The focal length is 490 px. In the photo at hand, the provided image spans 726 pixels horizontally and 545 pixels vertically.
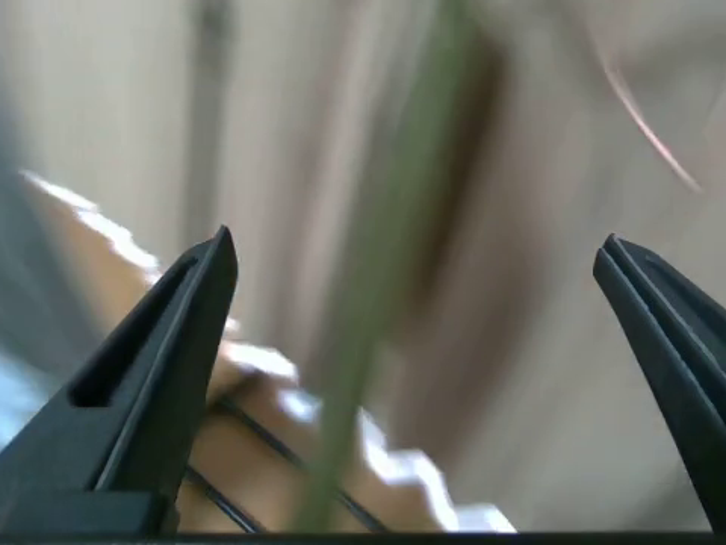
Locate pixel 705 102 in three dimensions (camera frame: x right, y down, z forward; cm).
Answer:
(38.9, -19.3, 53.5)

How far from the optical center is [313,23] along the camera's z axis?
0.70m

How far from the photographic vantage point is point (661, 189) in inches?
23.42

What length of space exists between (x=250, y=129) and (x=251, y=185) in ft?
0.36

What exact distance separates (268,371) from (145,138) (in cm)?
56.3

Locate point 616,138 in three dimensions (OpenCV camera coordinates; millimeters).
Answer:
(317, -167, 597)

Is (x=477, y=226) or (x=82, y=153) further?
(x=82, y=153)

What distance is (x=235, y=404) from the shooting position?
41.42 inches

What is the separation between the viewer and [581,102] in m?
0.60

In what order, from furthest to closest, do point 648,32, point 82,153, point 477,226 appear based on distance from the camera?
point 82,153 → point 477,226 → point 648,32

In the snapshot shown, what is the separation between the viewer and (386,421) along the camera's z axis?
3.476 ft

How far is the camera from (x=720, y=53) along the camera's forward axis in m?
0.51

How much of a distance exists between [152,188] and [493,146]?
0.77 meters

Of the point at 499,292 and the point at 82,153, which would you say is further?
the point at 82,153

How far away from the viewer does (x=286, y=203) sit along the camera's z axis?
0.91 meters

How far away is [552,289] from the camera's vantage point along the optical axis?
73.3 centimetres

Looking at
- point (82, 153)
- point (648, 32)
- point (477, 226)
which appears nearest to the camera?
point (648, 32)

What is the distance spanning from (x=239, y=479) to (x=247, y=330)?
13.75 inches

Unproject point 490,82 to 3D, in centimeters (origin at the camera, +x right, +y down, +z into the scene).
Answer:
(17.0, -25.1, 64.2)

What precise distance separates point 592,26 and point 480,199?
261 mm

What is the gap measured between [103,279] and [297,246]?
2.127 feet

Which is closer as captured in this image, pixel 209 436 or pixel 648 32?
pixel 648 32

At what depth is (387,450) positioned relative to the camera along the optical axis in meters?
1.07
